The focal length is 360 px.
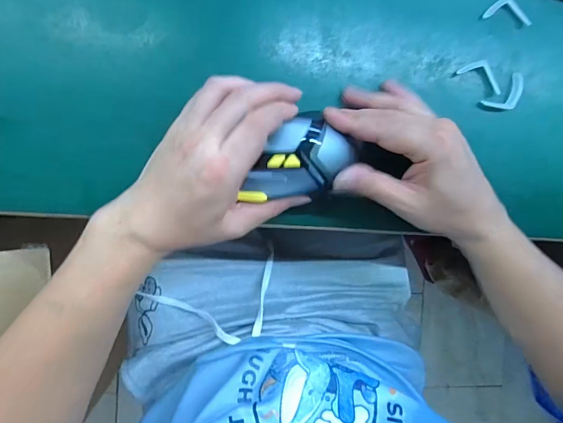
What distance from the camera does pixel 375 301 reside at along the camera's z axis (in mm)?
470

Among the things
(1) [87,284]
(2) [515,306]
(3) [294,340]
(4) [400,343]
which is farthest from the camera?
(4) [400,343]

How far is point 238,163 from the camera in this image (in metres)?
0.249

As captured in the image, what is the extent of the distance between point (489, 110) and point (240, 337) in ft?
1.169

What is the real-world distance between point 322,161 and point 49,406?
260 mm

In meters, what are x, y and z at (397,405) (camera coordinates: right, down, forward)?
(0.104, 0.172, 0.327)

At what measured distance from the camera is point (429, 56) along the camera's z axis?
33.0 cm

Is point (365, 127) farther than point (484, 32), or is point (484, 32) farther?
point (484, 32)

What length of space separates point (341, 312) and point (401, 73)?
0.931 ft

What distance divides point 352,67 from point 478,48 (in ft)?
0.417

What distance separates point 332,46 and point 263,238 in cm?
26.8

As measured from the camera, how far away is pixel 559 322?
0.953ft

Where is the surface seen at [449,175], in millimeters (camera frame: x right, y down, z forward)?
(123, -27, 259)

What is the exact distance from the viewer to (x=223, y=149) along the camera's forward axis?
243 millimetres

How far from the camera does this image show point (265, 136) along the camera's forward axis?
0.825 ft

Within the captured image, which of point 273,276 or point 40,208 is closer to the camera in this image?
point 40,208

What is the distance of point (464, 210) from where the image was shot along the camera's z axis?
0.271m

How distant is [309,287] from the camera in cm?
46.5

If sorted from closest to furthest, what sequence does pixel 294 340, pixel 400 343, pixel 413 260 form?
pixel 294 340, pixel 400 343, pixel 413 260

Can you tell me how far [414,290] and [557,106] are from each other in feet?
2.684

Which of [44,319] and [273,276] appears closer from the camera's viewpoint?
[44,319]

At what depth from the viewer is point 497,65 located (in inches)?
13.23

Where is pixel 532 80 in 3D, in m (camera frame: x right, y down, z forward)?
(0.249, -0.129, 0.343)
